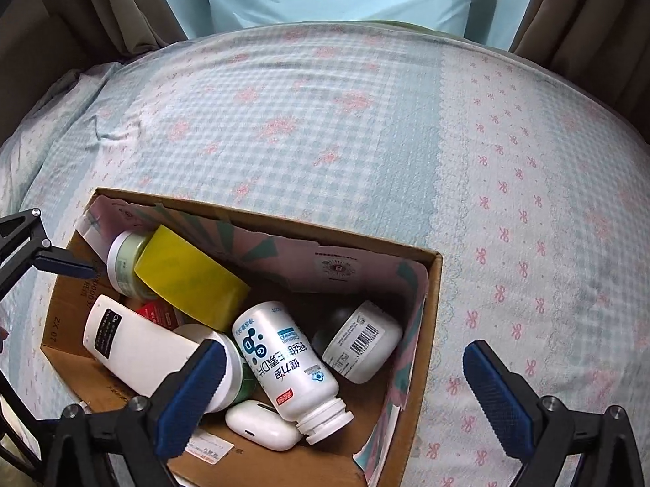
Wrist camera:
Say the yellow tape roll is blown rightward. Does it drift toward the edge or the middle of the image?
the middle
Suppose the frame were flipped horizontally; would the yellow tape roll then be rightward of the white pill bottle located at (290, 373)?
yes
